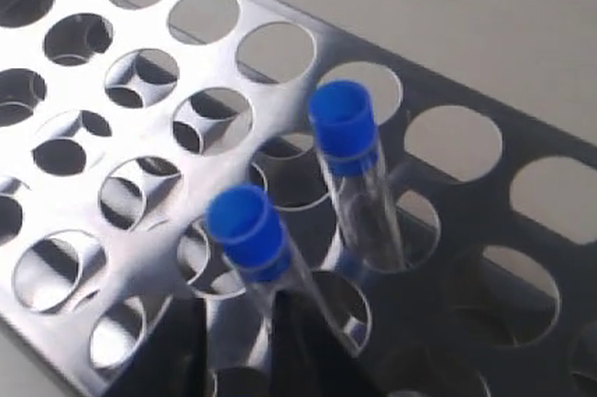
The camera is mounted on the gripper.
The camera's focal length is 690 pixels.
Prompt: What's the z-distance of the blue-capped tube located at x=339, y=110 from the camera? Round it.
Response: 13cm.

